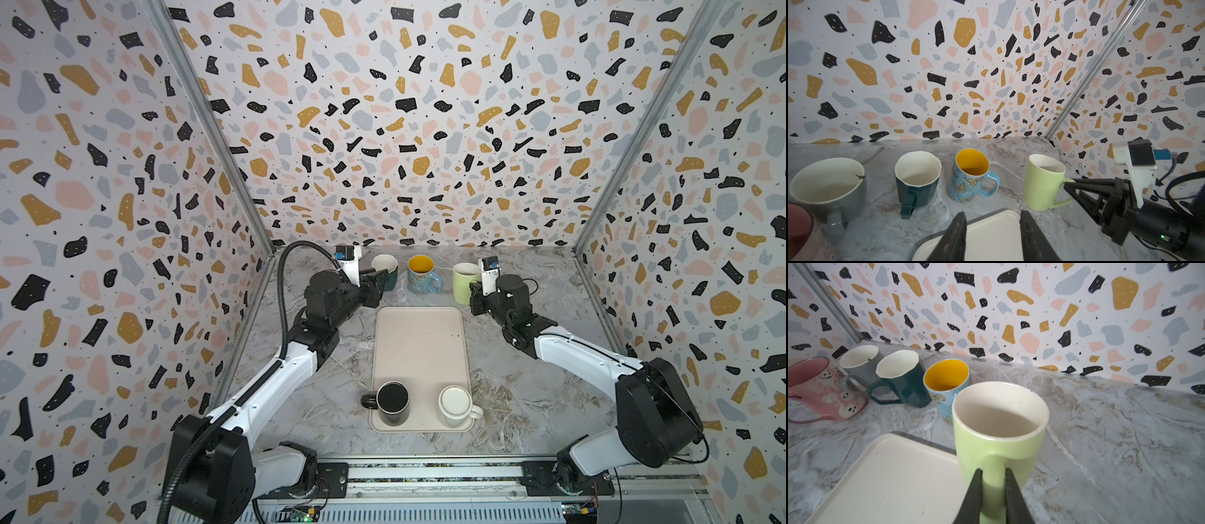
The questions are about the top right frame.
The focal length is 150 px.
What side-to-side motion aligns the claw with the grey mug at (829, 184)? Looks like 28cm to the left.
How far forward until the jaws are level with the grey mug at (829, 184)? Approx. 13cm.
